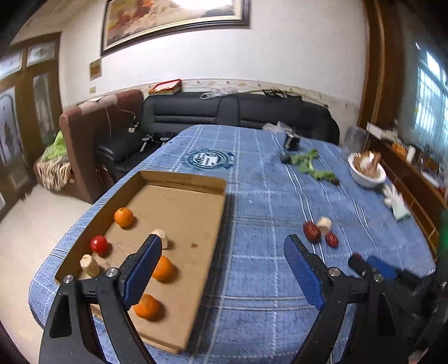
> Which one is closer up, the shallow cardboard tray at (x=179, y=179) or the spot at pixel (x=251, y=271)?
the spot at pixel (x=251, y=271)
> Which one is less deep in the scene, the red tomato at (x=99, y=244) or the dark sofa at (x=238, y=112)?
the red tomato
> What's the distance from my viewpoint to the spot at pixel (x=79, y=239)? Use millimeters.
193 mm
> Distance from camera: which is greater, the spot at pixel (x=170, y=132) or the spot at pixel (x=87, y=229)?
the spot at pixel (x=170, y=132)
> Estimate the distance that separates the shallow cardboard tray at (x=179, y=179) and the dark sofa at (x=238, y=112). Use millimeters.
1157 mm
